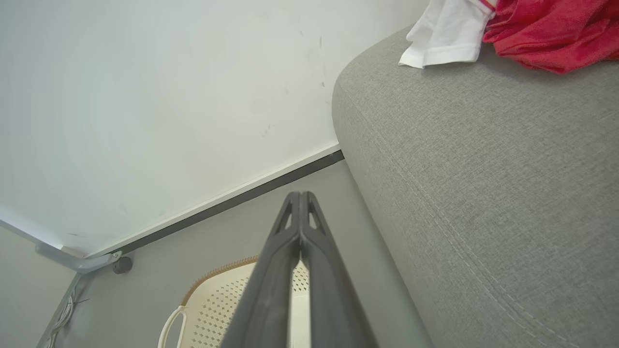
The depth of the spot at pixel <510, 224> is 15.0 centimeters.
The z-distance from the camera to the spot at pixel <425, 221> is 20.5 centimeters.
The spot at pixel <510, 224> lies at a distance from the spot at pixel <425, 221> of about 6.3 centimeters.
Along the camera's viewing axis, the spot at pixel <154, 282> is 77.4 centimeters out.
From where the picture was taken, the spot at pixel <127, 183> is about 72.2 centimeters away.
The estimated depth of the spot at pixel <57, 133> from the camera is 58.8 centimeters.
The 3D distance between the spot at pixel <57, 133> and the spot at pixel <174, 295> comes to 54.3 centimeters.
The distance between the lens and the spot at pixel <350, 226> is 59.7 centimeters.
